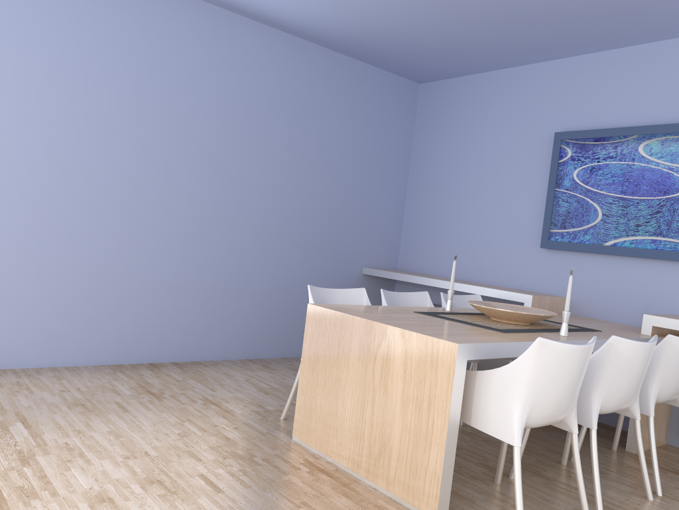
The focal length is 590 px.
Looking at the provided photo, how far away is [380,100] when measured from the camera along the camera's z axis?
18.1 feet

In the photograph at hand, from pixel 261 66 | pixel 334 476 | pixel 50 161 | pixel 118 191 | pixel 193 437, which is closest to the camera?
pixel 334 476

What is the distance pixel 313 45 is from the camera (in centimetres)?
499

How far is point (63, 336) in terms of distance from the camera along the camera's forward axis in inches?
155

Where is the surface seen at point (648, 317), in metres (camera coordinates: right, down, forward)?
(1.87, 0.37, 3.55)

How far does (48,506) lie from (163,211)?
2523 millimetres

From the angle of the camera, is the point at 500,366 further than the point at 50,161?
Yes

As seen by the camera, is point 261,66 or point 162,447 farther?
point 261,66

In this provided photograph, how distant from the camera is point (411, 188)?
5.81 m

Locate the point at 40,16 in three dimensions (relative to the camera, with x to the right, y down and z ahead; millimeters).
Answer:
(-1873, -1487, 3678)

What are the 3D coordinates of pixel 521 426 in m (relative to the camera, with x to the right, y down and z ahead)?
(0.70, 0.66, 2.25)

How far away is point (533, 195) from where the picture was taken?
4.75 metres

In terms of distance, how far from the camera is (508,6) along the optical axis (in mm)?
3805

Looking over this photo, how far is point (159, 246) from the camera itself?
4.30 meters

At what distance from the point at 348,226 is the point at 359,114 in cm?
102

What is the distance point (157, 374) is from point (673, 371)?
124 inches

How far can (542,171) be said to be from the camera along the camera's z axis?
15.4 ft

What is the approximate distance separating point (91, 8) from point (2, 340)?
87.5 inches

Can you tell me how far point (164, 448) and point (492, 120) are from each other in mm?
3807

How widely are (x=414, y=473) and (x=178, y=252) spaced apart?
2.66 meters

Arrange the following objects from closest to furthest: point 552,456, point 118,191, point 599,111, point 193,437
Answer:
point 193,437 < point 552,456 < point 118,191 < point 599,111

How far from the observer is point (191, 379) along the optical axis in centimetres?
403

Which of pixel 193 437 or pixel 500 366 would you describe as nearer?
pixel 193 437
